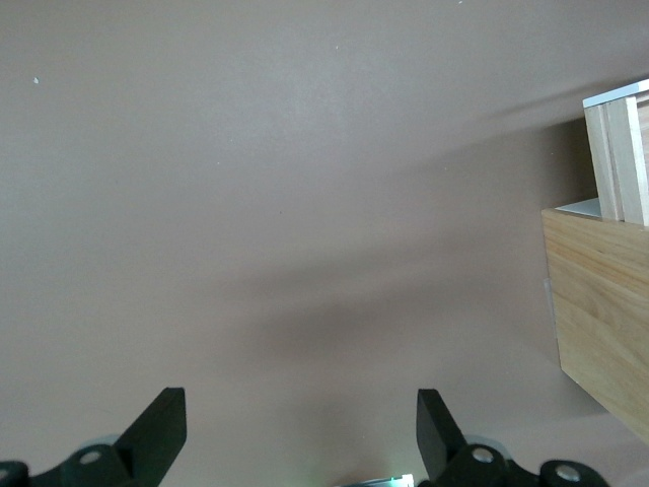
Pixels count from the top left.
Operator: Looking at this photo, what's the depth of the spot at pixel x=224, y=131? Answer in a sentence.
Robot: It's roughly 53.7 cm from the lens.
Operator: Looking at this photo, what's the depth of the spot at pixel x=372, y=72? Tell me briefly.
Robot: Estimated at 51.9 cm.
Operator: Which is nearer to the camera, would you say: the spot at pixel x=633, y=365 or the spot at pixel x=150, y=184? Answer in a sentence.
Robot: The closer one is the spot at pixel x=633, y=365.
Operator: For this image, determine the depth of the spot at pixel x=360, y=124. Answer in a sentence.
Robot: That's 53.4 cm.
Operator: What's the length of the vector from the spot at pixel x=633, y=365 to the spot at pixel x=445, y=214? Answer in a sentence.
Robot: It comes to 27.8 cm.
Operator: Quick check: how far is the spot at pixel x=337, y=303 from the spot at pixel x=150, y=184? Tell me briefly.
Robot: Somewhere around 31.9 cm.
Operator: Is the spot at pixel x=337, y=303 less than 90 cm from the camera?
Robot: yes
